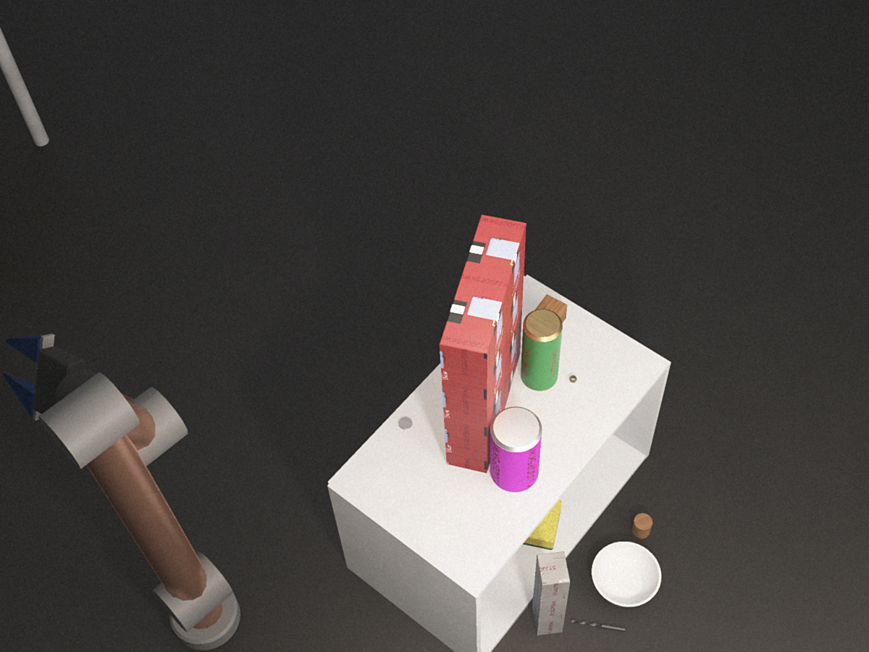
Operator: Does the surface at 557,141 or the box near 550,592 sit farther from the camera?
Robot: The surface at 557,141
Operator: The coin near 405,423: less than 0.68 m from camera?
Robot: Nope
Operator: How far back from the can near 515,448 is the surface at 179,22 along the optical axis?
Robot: 1.07 m
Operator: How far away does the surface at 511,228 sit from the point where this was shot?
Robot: 1.46 m
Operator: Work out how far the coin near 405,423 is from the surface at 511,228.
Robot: 0.35 m
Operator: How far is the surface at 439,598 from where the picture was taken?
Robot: 1.61 m
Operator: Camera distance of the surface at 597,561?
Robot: 1.79 m
